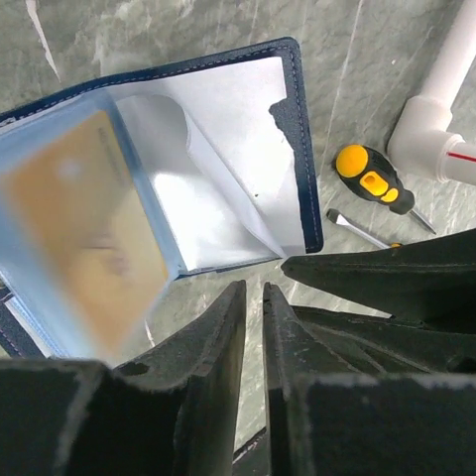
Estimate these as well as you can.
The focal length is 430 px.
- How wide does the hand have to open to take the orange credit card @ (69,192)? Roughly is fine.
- 0.05m.
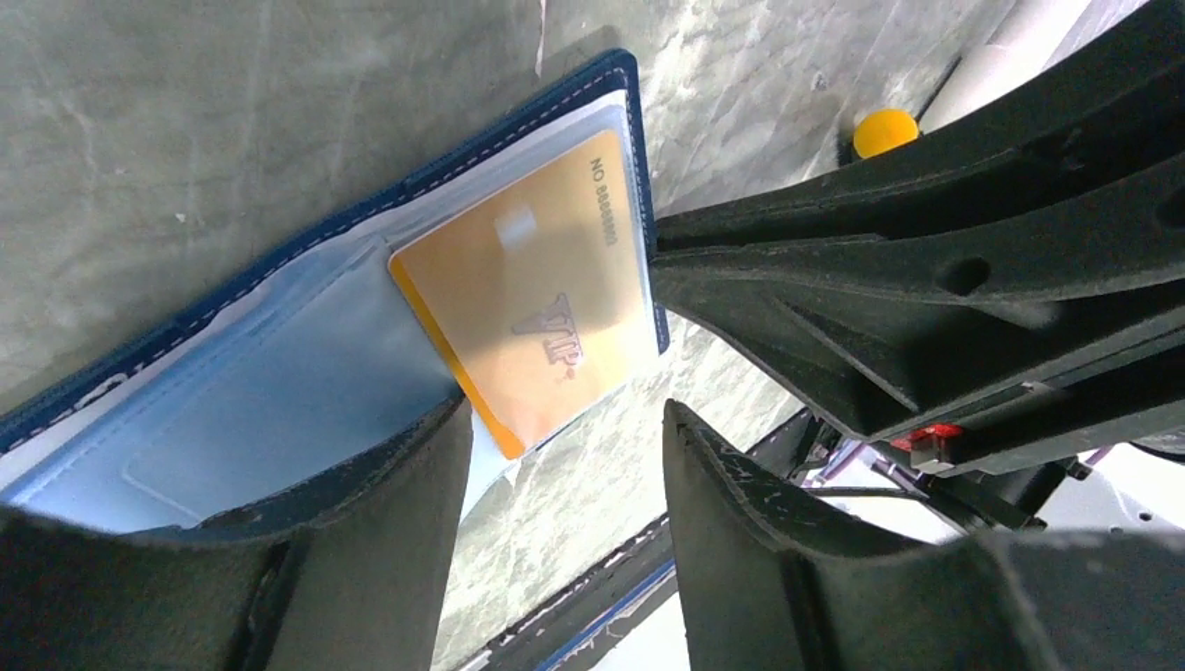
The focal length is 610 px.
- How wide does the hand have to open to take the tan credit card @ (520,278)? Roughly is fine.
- 0.06m.
